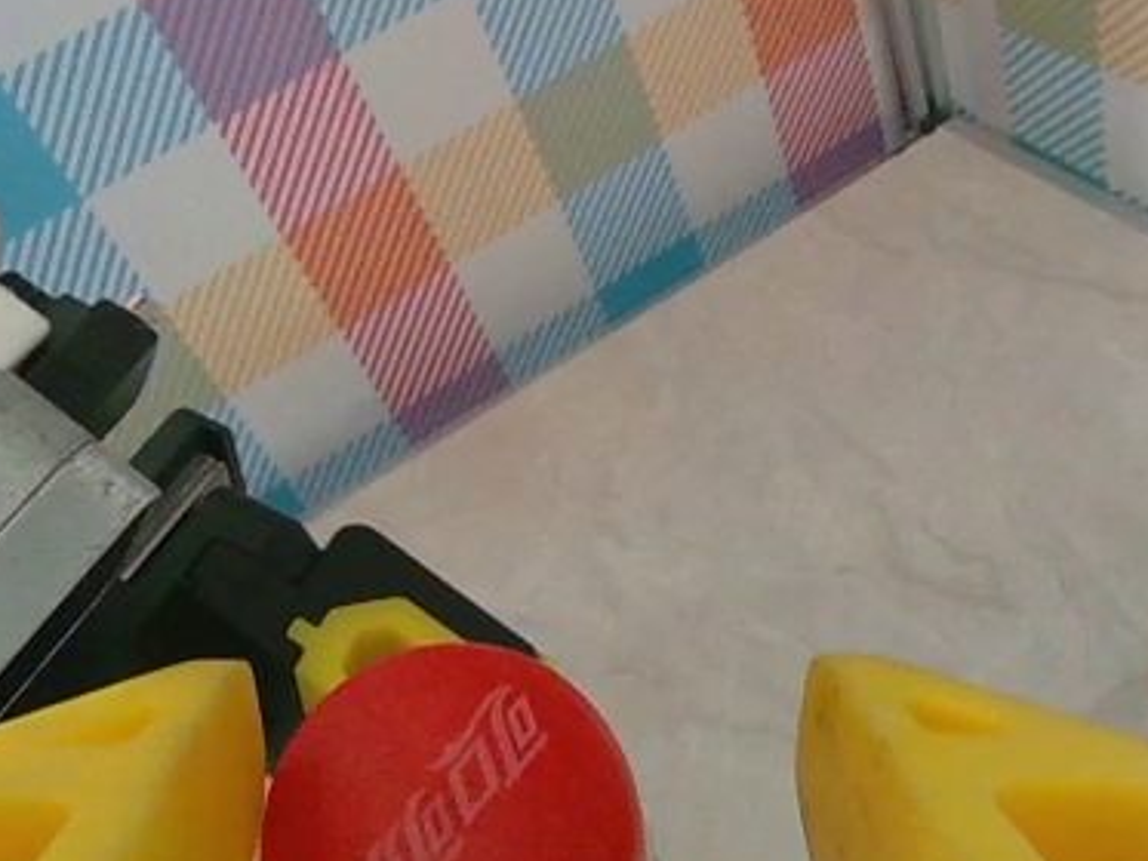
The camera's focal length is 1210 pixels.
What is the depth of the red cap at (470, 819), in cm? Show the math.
Physical size ≈ 2.8 cm
Edge pixels: (266, 819), (641, 819)
Size in the image = 641 - 266 = 375 px
Distance = focal length × physical size / size in the image = 1210 × 2.8 / 375 = 9.0 cm
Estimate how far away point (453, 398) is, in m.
0.89
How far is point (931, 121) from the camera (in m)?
0.92
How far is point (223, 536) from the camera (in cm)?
18.5
